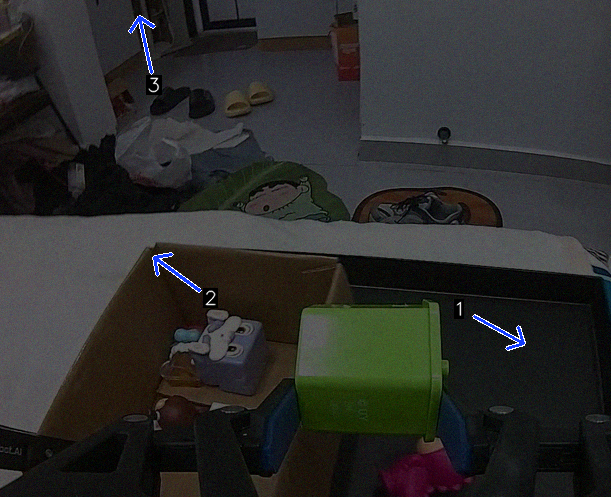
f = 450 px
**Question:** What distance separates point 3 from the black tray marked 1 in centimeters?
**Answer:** 321.4

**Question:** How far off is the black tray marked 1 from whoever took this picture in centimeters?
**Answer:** 32.8

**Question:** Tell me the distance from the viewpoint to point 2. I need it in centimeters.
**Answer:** 34.2

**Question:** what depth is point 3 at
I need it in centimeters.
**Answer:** 268.2

